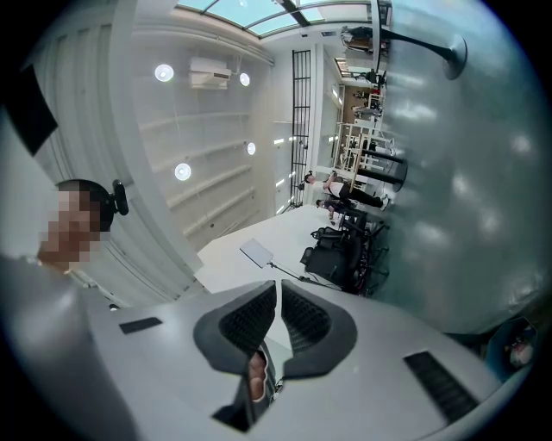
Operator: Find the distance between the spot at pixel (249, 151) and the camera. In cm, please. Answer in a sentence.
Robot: From where the picture was taken, the spot at pixel (249, 151) is about 537.9 centimetres away.
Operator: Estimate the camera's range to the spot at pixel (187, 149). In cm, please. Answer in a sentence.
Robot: The distance between the lens and the spot at pixel (187, 149) is 406.7 centimetres.
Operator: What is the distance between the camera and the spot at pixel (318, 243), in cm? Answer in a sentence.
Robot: From where the picture was taken, the spot at pixel (318, 243) is about 239.9 centimetres away.
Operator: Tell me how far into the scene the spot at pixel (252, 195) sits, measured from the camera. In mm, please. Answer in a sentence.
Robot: Relative to the camera, the spot at pixel (252, 195) sits at a depth of 8299 millimetres.
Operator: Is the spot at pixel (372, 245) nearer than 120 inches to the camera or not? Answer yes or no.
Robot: yes
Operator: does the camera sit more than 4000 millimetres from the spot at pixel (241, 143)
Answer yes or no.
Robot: yes
